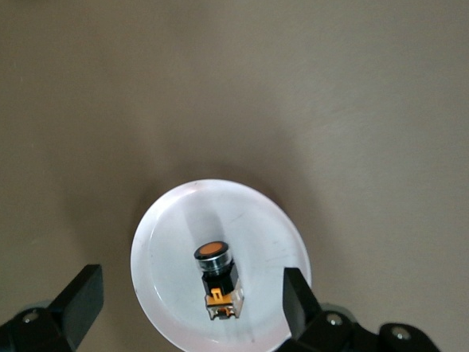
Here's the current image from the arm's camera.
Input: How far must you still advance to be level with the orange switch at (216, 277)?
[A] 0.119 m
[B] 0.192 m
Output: A
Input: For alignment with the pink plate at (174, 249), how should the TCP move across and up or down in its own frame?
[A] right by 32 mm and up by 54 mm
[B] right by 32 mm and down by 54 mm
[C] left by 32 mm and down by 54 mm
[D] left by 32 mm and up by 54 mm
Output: C
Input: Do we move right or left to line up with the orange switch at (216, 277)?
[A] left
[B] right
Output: B
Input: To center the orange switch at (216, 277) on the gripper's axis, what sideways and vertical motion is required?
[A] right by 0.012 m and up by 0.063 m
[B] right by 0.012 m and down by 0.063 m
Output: B
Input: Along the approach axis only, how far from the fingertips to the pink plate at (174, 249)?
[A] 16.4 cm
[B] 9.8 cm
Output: A
